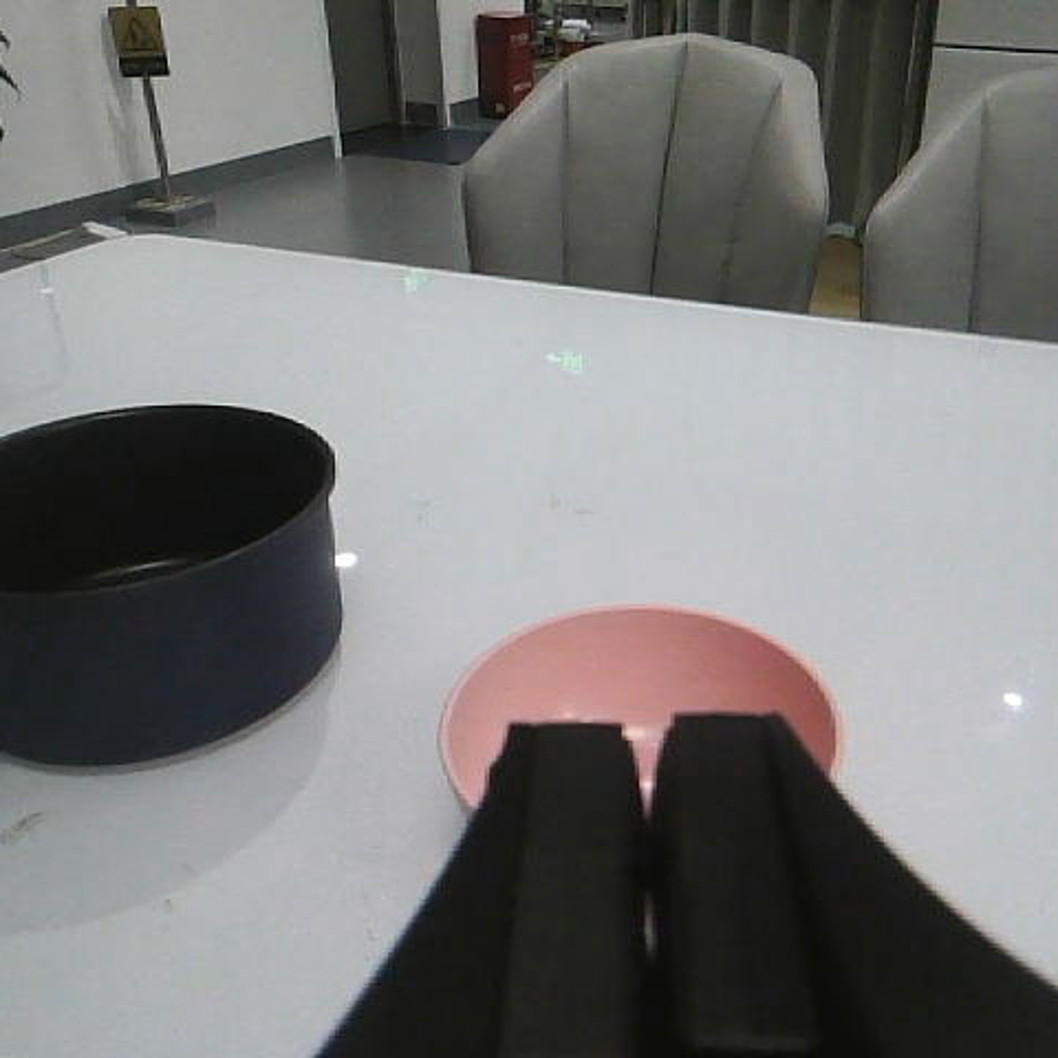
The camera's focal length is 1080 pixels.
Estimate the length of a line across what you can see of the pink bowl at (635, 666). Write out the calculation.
Actual span ≈ 13.4 cm
Opposite edges: (446, 710), (827, 695)
Span in the image = √((827 - 446)² + (710 - 695)²) = 381 px
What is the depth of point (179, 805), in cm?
41.1
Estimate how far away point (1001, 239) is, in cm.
127.0
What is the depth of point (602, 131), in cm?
144.4
